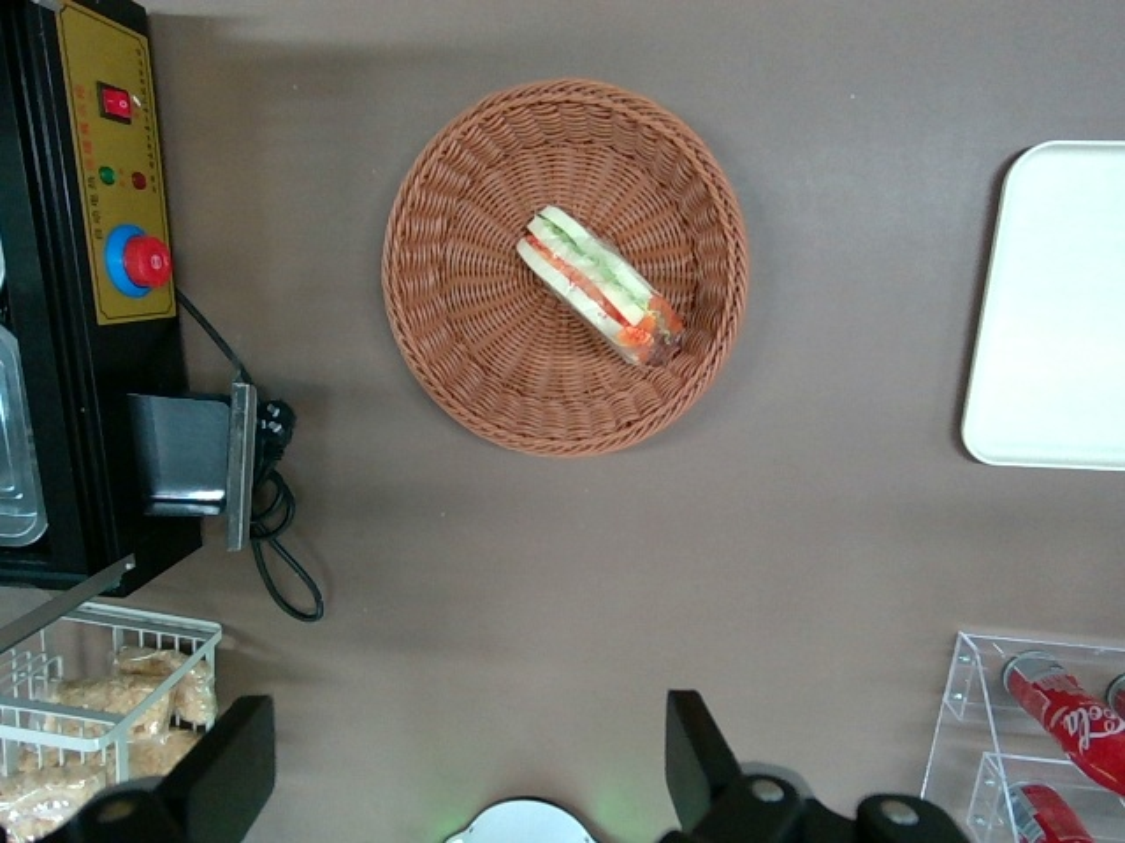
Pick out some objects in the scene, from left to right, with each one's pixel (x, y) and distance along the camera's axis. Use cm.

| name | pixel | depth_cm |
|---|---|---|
| clear plastic bin | [23, 520] | 54.7 |
| white wire basket | [36, 733] | 54.9 |
| black machine | [88, 308] | 51.7 |
| plastic-wrapped bread | [108, 694] | 64.7 |
| plastic-wrapped bread | [195, 701] | 67.3 |
| round wicker basket | [479, 332] | 60.5 |
| wrapped sandwich | [586, 273] | 50.8 |
| clear plastic bin | [985, 743] | 66.5 |
| white tray | [1046, 385] | 58.0 |
| red soda can | [1090, 733] | 54.7 |

